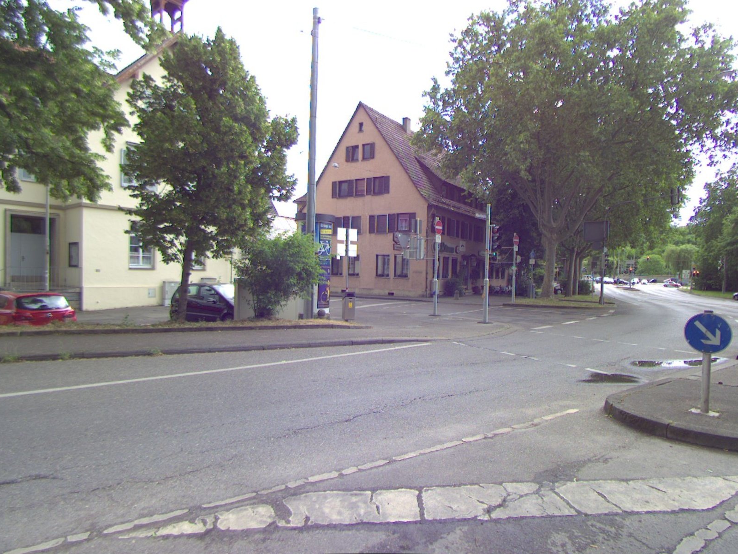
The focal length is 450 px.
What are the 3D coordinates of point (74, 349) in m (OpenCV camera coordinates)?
(-4.91, 1.16, 7.67)

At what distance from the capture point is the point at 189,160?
1011 centimetres

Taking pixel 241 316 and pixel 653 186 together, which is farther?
pixel 653 186

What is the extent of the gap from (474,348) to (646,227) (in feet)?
139

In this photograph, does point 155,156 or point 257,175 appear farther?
point 257,175

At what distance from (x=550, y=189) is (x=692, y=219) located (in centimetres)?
5634

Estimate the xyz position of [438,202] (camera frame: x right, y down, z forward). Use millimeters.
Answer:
(5065, -5219, 33108)

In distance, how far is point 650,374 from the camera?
7.46 metres

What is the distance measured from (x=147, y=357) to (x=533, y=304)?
21.6 meters

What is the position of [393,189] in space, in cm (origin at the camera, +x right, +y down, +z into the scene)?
(182, -618, 3362)

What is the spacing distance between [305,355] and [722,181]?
88110 millimetres

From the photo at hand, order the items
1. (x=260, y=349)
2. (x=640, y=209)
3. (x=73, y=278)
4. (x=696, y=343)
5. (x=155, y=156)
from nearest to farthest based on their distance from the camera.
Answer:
1. (x=696, y=343)
2. (x=260, y=349)
3. (x=155, y=156)
4. (x=73, y=278)
5. (x=640, y=209)

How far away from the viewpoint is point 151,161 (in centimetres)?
1011

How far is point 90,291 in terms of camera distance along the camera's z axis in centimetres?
2078

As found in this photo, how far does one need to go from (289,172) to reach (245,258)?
2498 millimetres

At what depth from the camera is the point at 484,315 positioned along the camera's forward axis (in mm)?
18707

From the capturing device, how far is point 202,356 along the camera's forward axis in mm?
7991

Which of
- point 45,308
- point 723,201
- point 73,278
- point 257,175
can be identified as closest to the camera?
point 257,175

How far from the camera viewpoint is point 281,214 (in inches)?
1880

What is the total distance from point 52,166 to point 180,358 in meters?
8.60

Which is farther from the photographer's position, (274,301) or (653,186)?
(653,186)

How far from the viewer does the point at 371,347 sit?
926 cm

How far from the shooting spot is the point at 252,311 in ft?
40.2
